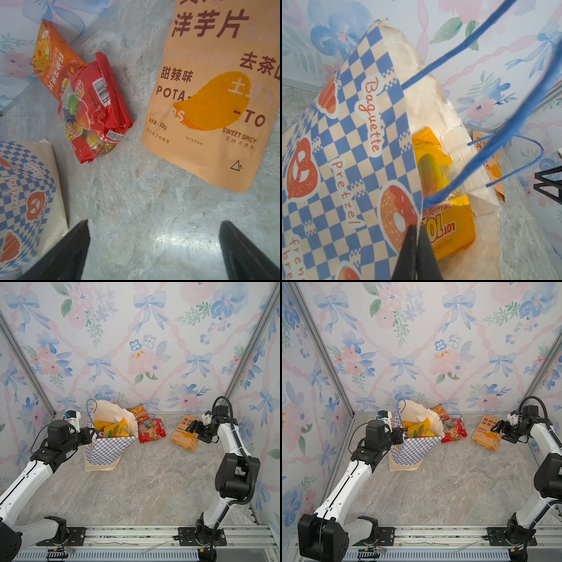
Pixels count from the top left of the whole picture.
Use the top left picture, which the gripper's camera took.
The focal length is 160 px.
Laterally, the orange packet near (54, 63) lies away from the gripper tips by 22.9 cm left.
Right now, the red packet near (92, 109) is 23.4 cm from the gripper tips.
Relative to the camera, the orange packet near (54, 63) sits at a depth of 34.5 cm.
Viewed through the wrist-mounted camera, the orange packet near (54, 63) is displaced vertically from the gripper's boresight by 7.4 cm up.
